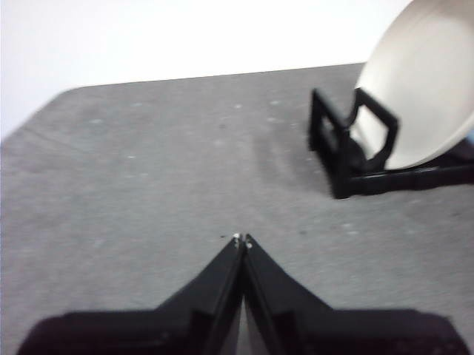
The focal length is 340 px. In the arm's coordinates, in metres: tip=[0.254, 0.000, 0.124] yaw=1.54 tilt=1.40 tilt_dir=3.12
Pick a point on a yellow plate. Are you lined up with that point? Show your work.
Yellow plate: pixel (426, 89)
Going straight down, the gripper lands: below the image
Gap right in the image ≈ 0.197 m
Gap up in the image ≈ 0.262 m
Image right, in the arm's axes = (cos(yaw), sin(yaw)) = (cos(1.54), sin(1.54)) = (0.031, 1.000)
Image up, in the arm's axes = (-sin(yaw), cos(yaw)) = (-1.000, 0.031)
Move = gap right * image right + gap up * image up = 0.197 * (0.031, 1.000) + 0.262 * (-1.000, 0.031) = (-0.256, 0.205) m
Goal = tip + move = (0.254, 0.000) + (-0.256, 0.205) = (-0.002, 0.205) m
Length of the move = sqrt((-0.256)^2 + 0.205^2) = 0.328 m
Lined up (within 0.02 m)? 0.328 >= 0.02, so no
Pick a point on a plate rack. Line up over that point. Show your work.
Plate rack: pixel (348, 151)
Going straight down, the gripper lands: below the image
Gap right in the image ≈ 0.098 m
Gap up in the image ≈ 0.188 m
Image right, in the arm's axes = (cos(yaw), sin(yaw)) = (cos(1.54), sin(1.54)) = (0.031, 1.000)
Image up, in the arm's axes = (-sin(yaw), cos(yaw)) = (-1.000, 0.031)
Move = gap right * image right + gap up * image up = 0.098 * (0.031, 1.000) + 0.188 * (-1.000, 0.031) = (-0.185, 0.104) m
Goal = tip + move = (0.254, 0.000) + (-0.185, 0.104) = (0.069, 0.104) m
Length of the move = sqrt((-0.185)^2 + 0.104^2) = 0.212 m
Already lined up (within 0.02 m)? 0.212 >= 0.02, so no
